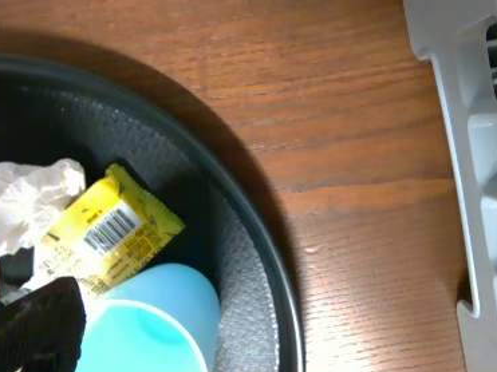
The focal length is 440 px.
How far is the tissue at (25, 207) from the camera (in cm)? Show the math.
True size ≈ 4.7 cm
Edges: (9, 162), (38, 242)
Size in the image = sqrt((38 - 9)^2 + (242 - 162)^2) = 85 px
Distance from the camera = focal length * true size / size in the image = 440 * 4.7 / 85 = 24.3 cm
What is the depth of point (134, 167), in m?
0.26
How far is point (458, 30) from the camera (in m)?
0.20
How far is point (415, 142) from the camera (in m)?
0.27
